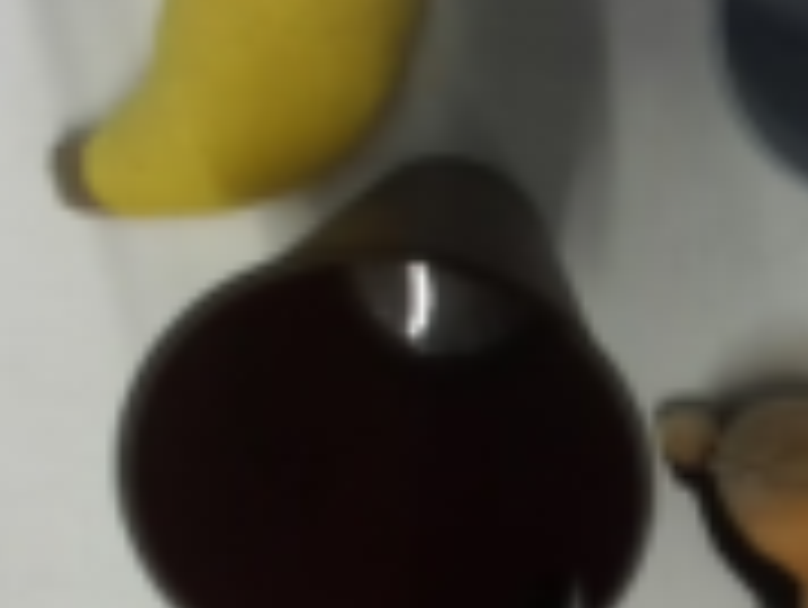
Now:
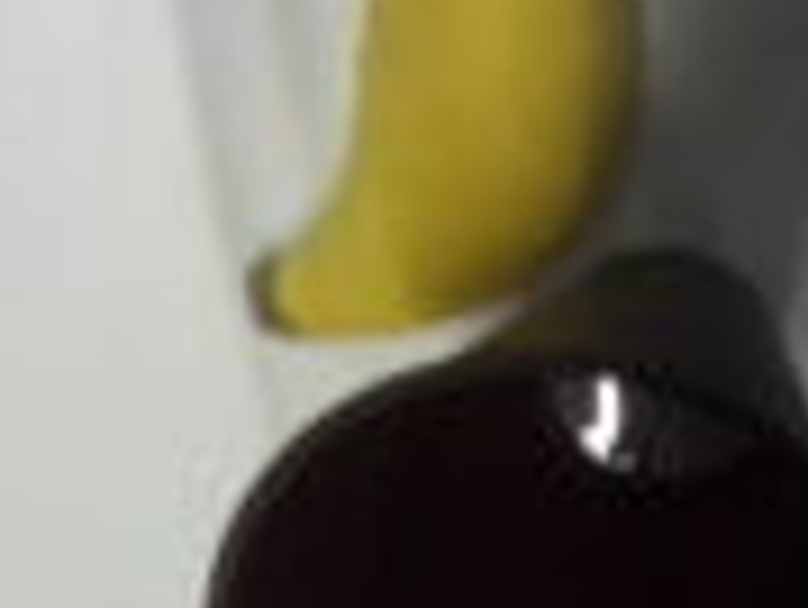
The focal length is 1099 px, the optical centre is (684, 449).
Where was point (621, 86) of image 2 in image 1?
[412, 1]
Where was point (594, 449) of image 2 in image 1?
[396, 324]
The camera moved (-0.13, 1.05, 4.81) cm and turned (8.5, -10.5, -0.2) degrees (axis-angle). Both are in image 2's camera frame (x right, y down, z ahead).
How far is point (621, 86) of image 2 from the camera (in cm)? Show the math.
In image 1: (412, 1)
Lens distortion: small
Without the rotation = (412, 1) rotated by (-8.5, 10.5, 0.2) degrees = (628, 190)
Shift in y = 190 − 86 = 104 px
Pixels from centre = 190 − 449 = -259 px
Depth = (focal length × move down − pixels from centre × move ahead) / shift = (1099 × 1.05 − (-259) × 4.81) / 104 = (1153.95 − (-1245.79)) / 104 = 2399.74 / 104 = 23.1 cm
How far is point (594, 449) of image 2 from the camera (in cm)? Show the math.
In image 1: (396, 324)
Lens distortion: small
Without the rotation = (396, 324) rotated by (-8.5, 10.5, 0.2) degrees = (605, 489)
Shift in y = 489 − 449 = 40 px
Pixels from centre = 489 − 449 = 40 px
Depth = (focal length × move down − pixels from centre × move ahead) / shift = (1099 × 1.05 − 40 × 4.81) / 40 = (1153.95 − 192.4) / 40 = 961.55 / 40 = 24.0 cm
